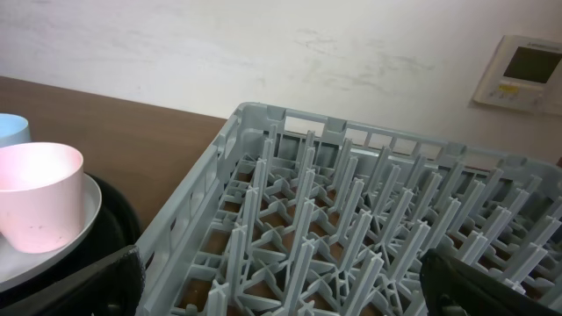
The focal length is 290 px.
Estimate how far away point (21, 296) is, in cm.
23.1
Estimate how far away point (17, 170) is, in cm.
25.9
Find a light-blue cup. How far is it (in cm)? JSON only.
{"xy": [14, 125], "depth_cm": 29.3}
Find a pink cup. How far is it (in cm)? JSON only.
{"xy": [41, 175], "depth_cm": 27.6}
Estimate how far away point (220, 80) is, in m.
0.592
